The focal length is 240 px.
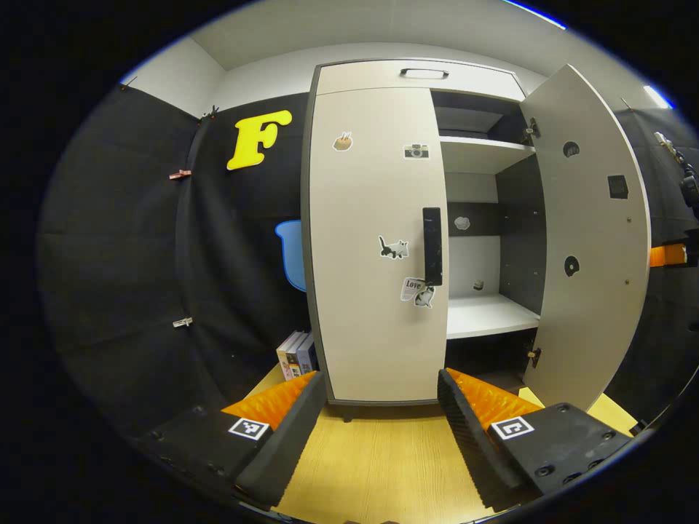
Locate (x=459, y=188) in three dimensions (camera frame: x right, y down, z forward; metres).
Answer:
(0.352, -0.279, 0.663)

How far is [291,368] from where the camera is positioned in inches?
23.02

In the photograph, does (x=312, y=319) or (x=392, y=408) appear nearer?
(x=312, y=319)

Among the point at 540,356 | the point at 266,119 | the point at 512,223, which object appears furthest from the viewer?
the point at 266,119

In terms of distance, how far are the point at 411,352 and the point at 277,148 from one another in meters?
0.940

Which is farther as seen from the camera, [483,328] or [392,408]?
[392,408]

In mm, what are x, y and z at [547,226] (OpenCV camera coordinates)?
(408, -88, 352)

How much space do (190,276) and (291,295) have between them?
463 millimetres

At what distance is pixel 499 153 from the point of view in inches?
15.96

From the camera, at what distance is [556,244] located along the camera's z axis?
1.066 ft

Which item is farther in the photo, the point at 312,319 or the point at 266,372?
the point at 266,372

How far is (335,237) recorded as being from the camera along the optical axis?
42.1 centimetres

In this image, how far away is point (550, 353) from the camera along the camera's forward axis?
325 millimetres

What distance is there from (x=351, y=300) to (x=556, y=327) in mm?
436

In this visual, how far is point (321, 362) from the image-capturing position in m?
0.468

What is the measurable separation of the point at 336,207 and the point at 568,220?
0.441 metres

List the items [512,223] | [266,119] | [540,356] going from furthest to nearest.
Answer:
[266,119]
[512,223]
[540,356]

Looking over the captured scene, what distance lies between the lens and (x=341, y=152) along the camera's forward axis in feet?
1.310

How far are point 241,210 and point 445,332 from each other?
85.7 cm

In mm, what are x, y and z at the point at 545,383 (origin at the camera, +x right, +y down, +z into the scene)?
(428, 319, 314)

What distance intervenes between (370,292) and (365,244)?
0.101 m

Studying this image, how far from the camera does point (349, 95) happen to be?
1.252ft

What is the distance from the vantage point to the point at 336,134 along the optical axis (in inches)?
15.62
